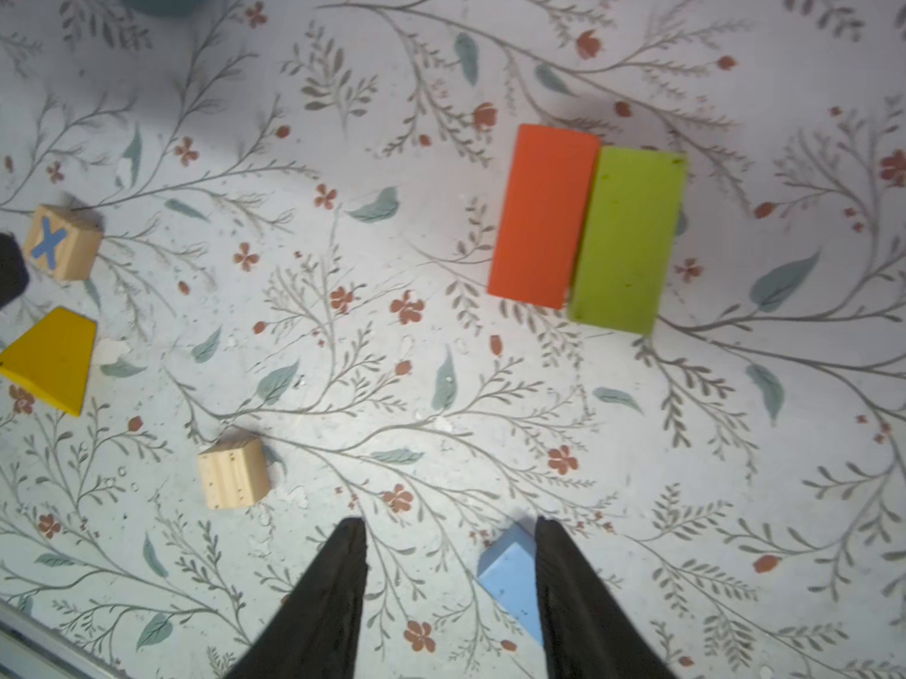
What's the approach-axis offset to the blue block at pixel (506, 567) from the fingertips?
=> 5.7 cm
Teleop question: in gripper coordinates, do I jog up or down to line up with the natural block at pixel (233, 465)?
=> Down
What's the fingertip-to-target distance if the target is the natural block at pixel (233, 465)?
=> 16.4 cm
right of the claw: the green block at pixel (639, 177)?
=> Yep
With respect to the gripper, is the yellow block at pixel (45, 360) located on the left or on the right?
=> Left
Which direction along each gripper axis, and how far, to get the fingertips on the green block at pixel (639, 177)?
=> Right 6.8 cm, up 6.7 cm, forward 8.2 cm
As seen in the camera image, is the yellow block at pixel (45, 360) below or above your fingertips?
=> Above
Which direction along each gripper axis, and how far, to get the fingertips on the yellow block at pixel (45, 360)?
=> Left 21.9 cm, down 2.8 cm, forward 12.2 cm
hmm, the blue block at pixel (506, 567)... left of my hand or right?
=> Right
